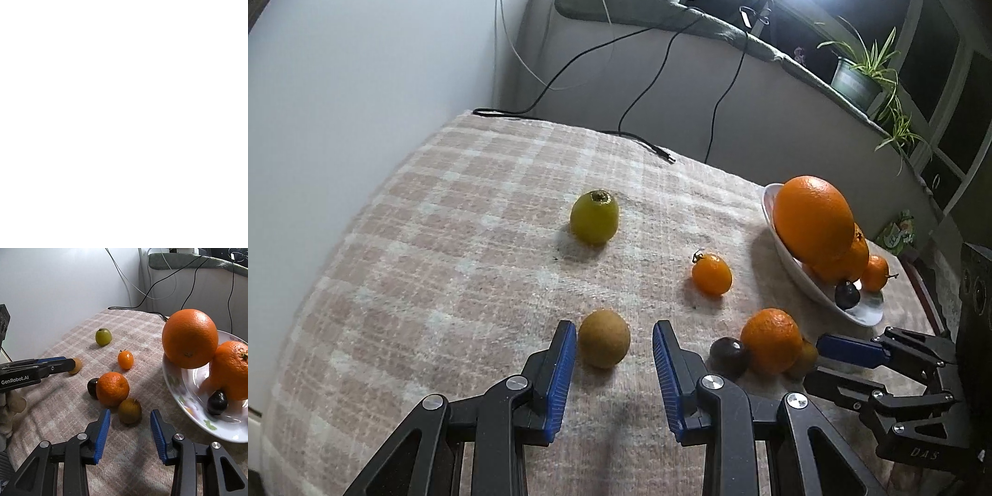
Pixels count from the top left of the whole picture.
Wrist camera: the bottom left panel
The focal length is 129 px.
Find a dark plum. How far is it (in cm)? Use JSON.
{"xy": [217, 402], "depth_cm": 10.1}
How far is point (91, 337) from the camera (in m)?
0.28
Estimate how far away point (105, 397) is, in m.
0.14
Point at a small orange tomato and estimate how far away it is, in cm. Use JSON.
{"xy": [125, 359], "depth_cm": 18.5}
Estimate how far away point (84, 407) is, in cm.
15.8
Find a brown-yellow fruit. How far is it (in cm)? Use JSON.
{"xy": [130, 410], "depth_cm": 12.7}
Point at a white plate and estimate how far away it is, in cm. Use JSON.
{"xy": [230, 429], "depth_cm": 8.6}
